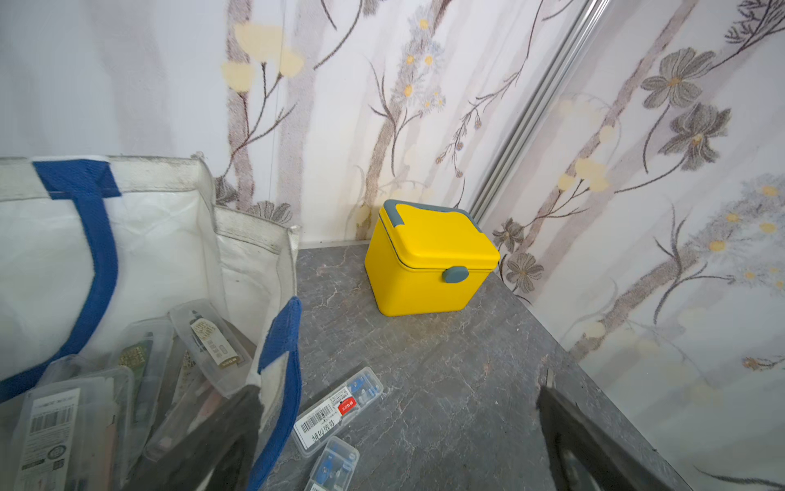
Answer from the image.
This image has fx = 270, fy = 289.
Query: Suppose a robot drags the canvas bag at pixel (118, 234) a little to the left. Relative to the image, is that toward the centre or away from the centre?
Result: away from the centre
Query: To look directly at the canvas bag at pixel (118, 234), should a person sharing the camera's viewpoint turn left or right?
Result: left
